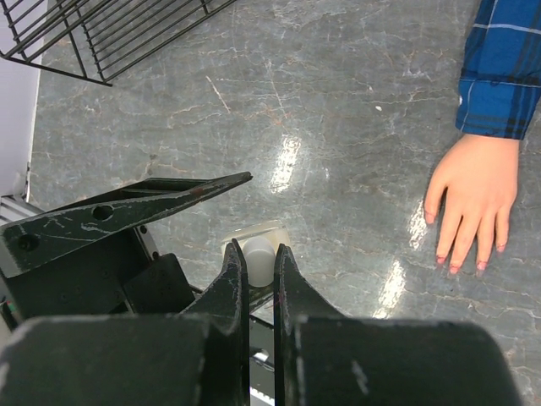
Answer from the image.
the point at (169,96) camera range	52cm
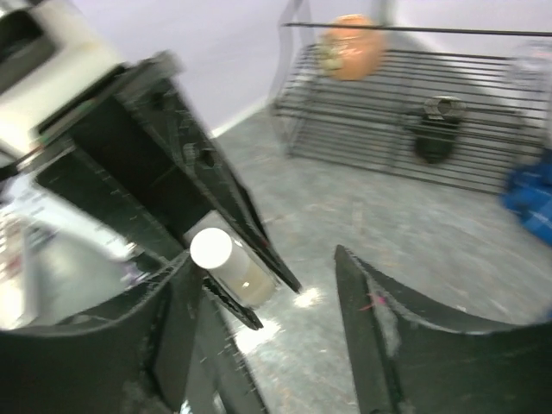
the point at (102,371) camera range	6cm
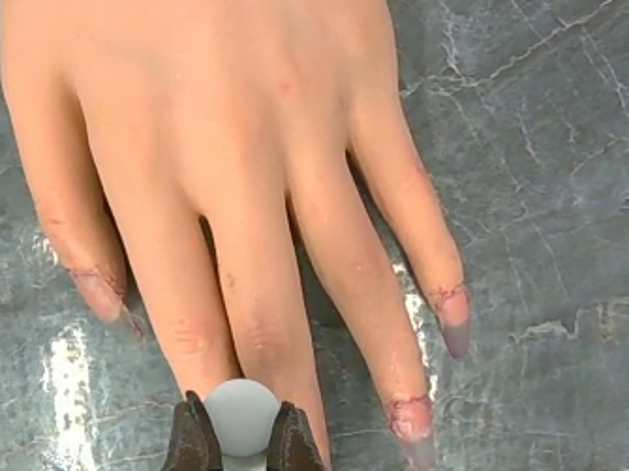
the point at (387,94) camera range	16cm
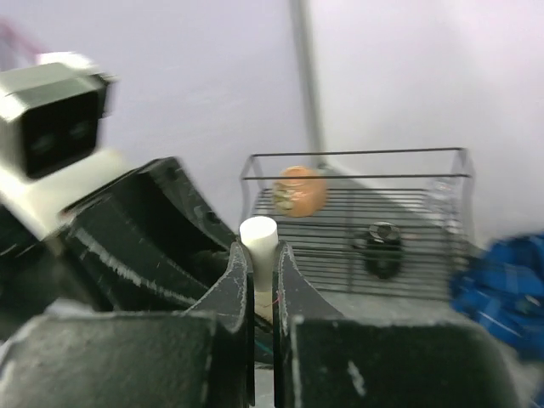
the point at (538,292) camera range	55cm
